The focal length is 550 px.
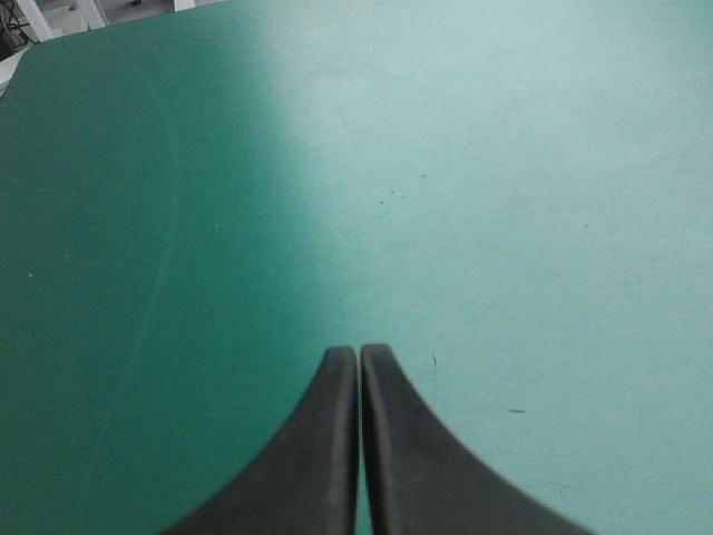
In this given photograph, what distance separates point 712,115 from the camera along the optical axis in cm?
42.8

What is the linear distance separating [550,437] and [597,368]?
0.161ft

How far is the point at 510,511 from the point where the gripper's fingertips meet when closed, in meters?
0.061

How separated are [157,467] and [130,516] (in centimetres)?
2.5

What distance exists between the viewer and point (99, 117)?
0.553 metres

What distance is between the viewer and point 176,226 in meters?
0.425

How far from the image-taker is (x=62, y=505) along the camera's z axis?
0.287m

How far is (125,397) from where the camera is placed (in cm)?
32.6

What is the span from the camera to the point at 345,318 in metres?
0.343

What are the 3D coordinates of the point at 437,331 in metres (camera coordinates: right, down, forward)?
(0.050, 0.054, 0.326)

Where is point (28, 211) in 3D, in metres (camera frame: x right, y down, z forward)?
(-0.270, -0.024, 0.465)

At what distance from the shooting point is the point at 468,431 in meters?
0.283

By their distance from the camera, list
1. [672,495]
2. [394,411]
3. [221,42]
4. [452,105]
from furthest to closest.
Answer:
[221,42] > [452,105] > [672,495] > [394,411]

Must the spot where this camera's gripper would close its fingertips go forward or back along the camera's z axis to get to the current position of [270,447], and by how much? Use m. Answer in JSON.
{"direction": "back", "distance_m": 0.041}

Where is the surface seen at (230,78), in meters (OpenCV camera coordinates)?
(-0.126, -0.167, 0.571)

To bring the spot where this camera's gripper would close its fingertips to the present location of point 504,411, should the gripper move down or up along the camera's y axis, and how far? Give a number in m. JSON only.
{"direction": "down", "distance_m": 0.058}

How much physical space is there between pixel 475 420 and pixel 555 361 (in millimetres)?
57

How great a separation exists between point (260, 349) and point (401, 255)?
11.2cm

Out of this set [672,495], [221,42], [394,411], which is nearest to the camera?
[394,411]

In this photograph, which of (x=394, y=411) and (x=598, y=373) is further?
(x=598, y=373)

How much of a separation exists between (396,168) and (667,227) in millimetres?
192

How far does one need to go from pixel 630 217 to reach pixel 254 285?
25.4 cm

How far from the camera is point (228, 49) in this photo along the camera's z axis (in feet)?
2.015

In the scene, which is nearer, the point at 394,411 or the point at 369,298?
the point at 394,411

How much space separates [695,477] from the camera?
10.03 inches

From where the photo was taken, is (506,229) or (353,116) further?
(353,116)

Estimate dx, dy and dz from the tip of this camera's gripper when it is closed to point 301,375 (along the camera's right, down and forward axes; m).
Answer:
(-0.031, 0.047, 0.199)
